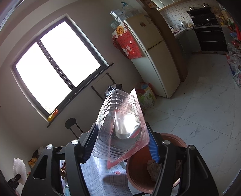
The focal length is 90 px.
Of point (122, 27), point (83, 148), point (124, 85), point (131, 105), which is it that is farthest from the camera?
point (124, 85)

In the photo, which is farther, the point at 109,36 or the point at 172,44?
the point at 109,36

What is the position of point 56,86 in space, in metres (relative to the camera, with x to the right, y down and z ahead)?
(-1.082, -0.240, 1.310)

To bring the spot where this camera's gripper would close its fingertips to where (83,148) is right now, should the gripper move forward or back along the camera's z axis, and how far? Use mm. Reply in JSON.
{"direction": "back", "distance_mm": 58}

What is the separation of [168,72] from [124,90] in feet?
2.775

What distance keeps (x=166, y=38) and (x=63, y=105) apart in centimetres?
204.8

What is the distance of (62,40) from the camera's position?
117.5 centimetres

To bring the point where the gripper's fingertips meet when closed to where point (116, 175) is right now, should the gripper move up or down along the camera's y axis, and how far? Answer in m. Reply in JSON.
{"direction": "down", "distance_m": 0.269}

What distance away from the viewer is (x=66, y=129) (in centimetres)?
134.8

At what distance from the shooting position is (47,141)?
1193 mm

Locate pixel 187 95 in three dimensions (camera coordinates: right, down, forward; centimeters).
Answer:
(108.5, -7.2, 120.2)

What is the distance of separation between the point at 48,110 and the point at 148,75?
1.843 m

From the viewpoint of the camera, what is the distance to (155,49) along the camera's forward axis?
42.92 inches

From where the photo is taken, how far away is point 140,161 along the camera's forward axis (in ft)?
1.235

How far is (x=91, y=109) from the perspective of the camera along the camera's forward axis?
1.515 metres

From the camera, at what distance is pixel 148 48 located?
1044 mm

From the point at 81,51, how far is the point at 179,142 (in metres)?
1.792

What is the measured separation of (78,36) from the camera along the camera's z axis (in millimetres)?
1287

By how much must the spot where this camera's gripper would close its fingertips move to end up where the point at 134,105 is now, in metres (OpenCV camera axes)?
(0.022, -0.028, 0.022)

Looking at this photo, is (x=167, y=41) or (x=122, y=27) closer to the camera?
(x=122, y=27)

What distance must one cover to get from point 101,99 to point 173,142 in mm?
1366

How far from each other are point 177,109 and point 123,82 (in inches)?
40.77

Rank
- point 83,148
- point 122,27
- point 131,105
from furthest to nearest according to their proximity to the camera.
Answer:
point 122,27
point 131,105
point 83,148

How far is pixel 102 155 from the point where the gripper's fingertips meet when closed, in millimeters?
54

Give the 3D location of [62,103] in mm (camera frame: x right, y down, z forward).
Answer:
(-982, 50, 1378)

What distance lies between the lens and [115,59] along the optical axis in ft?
4.996

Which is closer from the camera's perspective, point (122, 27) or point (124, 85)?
point (122, 27)
